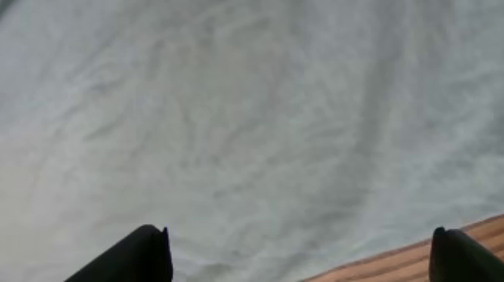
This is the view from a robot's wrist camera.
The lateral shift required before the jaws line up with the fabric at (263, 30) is 18 mm left.
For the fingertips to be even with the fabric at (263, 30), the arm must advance 144 mm.
